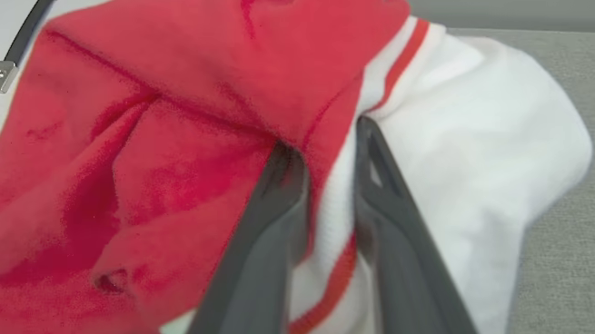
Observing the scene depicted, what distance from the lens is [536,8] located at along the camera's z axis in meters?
0.549

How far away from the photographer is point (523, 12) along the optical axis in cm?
55.9

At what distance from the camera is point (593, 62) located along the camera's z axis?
31.0 centimetres

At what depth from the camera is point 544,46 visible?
321 millimetres

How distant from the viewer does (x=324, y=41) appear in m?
0.098

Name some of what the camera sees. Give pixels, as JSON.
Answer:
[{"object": "garment", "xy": [169, 152]}, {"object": "handle", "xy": [31, 25]}]

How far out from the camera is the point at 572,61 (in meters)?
0.310
